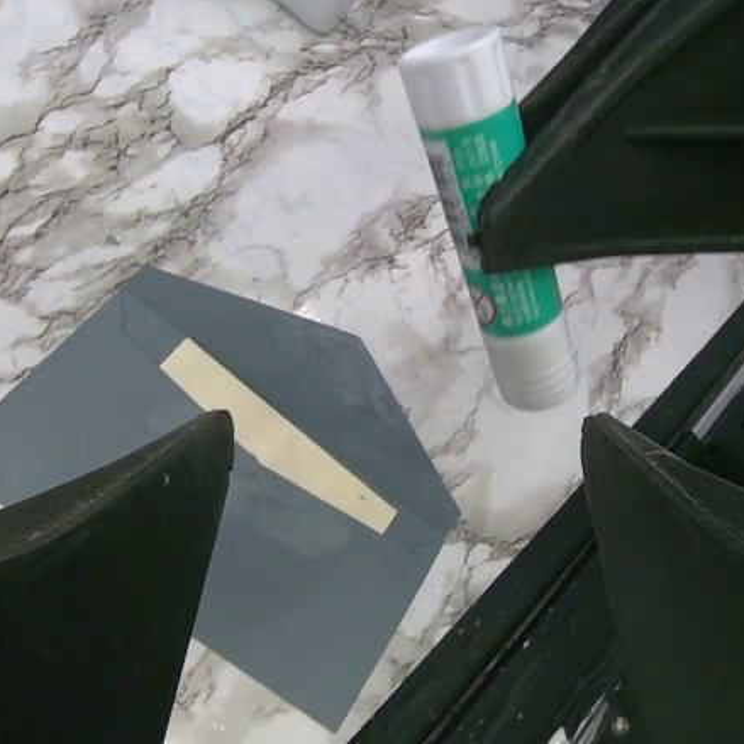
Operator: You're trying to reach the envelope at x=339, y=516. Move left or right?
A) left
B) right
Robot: A)
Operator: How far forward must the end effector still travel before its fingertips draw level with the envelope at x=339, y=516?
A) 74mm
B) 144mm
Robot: A)
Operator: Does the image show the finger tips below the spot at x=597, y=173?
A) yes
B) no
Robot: A)
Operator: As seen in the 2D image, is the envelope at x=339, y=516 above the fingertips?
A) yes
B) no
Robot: B)
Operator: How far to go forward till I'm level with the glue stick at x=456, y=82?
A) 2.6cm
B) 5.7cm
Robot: A)
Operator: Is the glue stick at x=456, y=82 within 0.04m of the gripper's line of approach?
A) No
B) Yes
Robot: A)
